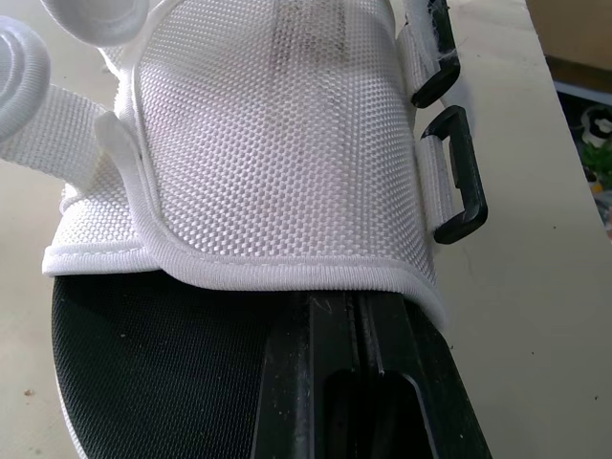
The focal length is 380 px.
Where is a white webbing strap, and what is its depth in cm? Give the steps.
Pixel: (55, 145)
Edges: (42, 171), (73, 93)
Apparent size = sqrt((73 - 42)**2 + (171 - 93)**2) = 84 px
Physical size ~ 2.0 cm
Depth = focal length * physical size / apparent size = 380 * 2.0 / 84 = 9.0 cm
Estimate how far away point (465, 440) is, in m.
0.051
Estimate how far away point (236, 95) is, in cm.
8.7
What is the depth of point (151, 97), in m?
0.092
